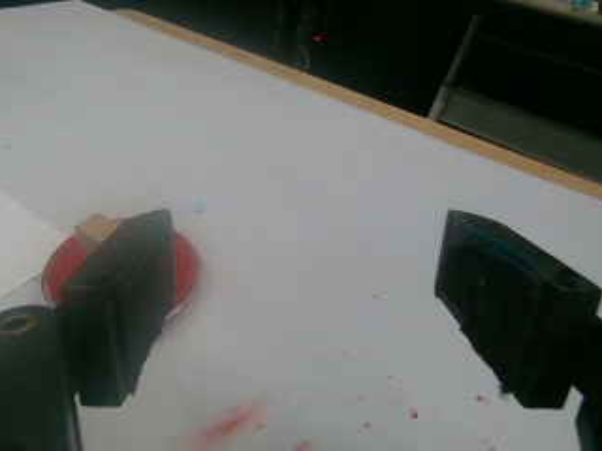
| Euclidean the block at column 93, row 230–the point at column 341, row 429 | 15.0 centimetres |
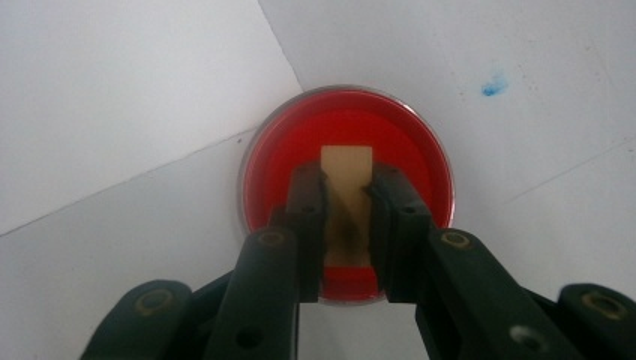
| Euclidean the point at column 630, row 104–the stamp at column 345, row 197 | 14.4 centimetres |
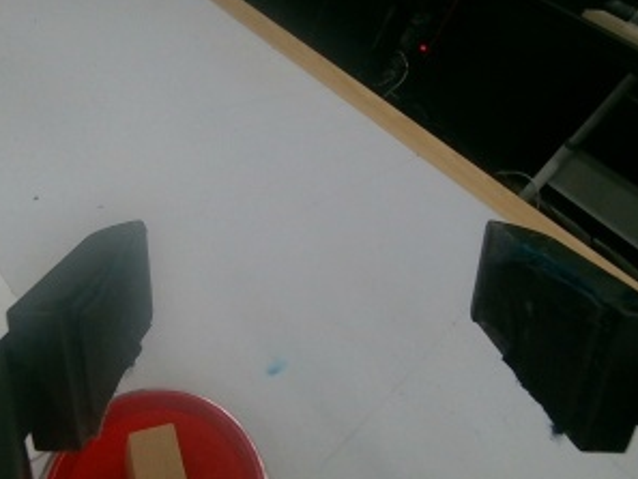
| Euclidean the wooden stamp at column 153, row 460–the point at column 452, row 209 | 30.8 centimetres |
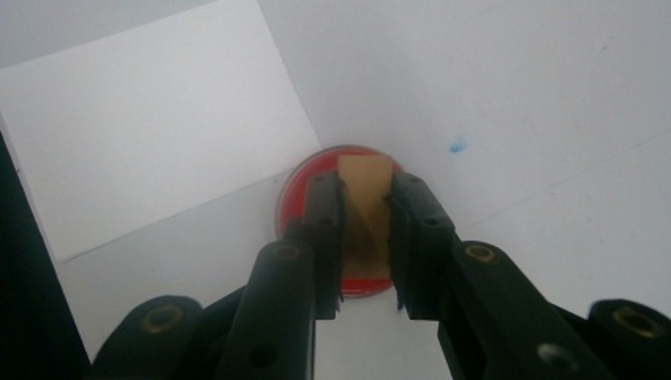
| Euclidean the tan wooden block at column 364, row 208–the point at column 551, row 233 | 16.4 centimetres |
